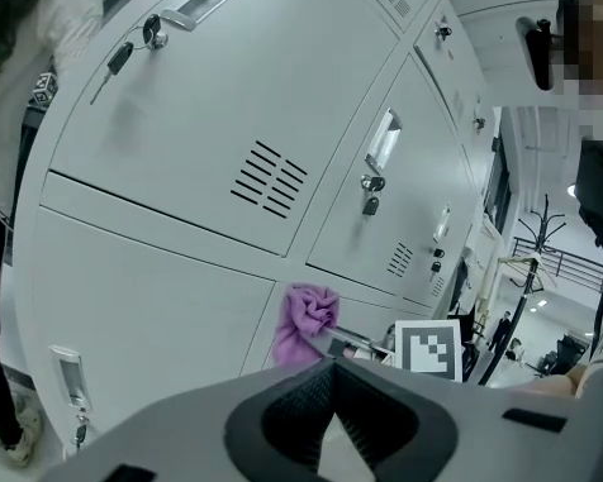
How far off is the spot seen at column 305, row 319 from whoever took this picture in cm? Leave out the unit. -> 21.3
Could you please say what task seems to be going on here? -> Possibly wiping the lockers with a cloth.
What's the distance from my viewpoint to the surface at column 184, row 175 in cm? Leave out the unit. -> 16.6
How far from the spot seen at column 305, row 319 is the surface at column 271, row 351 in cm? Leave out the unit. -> 9.1
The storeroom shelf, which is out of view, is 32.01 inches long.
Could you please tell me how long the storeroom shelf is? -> The storeroom shelf is 32.01 inches long.
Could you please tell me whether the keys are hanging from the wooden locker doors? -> The locker doors look like pale painted metal, not wood.
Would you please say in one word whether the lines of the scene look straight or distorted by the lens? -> Distorted
